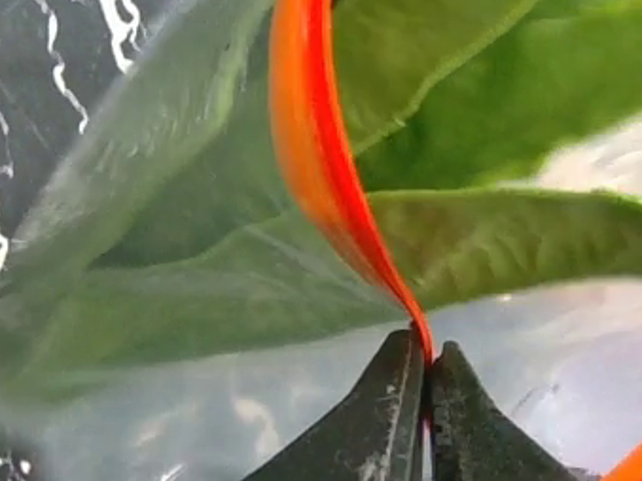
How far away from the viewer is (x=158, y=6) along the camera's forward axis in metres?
0.401

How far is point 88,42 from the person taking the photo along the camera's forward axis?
36.5 centimetres

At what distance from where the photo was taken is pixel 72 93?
357 millimetres

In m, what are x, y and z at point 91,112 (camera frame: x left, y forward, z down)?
(0.095, 0.364, -0.054)

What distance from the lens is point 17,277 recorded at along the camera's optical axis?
0.315 m

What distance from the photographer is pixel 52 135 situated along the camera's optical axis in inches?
13.67

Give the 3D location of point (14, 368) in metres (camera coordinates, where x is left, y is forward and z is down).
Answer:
(0.110, 0.316, 0.047)

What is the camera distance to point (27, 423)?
0.327 m

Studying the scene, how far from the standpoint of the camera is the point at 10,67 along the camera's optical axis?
333 mm

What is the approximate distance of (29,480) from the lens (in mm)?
326

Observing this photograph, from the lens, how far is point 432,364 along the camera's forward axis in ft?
0.402
